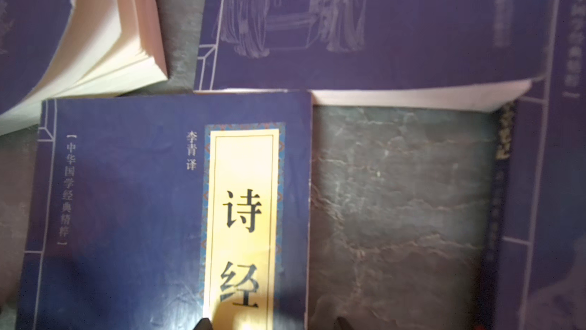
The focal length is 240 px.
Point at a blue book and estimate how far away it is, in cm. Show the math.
Position in the image: (372, 47)
Opposite edges: (199, 49), (546, 49)
Size in pixels = 546 - 199 = 347 px
Real size: about 13.7 cm
Distance from the camera = focal length * real size / size in pixels = 240 * 13.7 / 347 = 9.5 cm
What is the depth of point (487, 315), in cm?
8.9
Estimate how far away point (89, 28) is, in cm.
9.9
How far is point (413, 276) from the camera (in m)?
0.101
